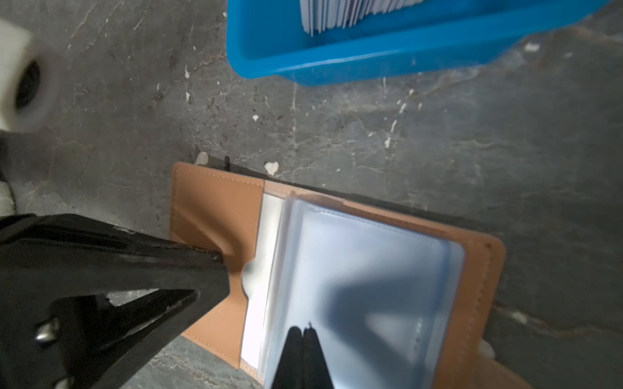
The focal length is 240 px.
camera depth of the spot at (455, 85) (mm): 93
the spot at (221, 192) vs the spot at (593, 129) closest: spot at (593, 129)
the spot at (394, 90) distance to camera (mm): 102
